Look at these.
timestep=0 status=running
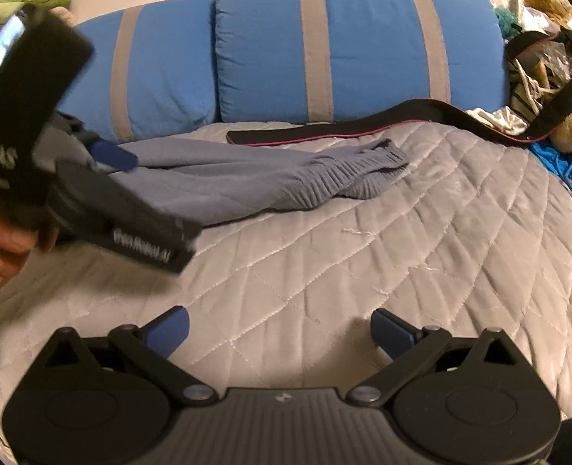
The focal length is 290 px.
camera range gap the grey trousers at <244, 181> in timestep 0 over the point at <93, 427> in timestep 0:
21.4 cm
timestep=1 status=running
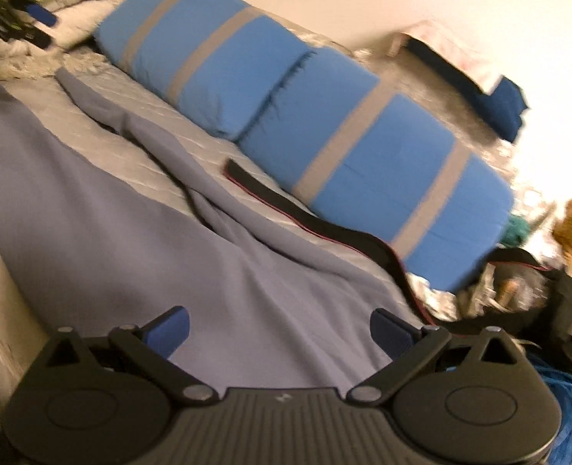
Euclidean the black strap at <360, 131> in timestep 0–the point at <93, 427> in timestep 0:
45.1 cm
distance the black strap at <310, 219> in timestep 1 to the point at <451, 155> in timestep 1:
33.1 cm
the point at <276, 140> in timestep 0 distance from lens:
41.9 cm
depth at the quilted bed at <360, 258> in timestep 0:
20.4 cm
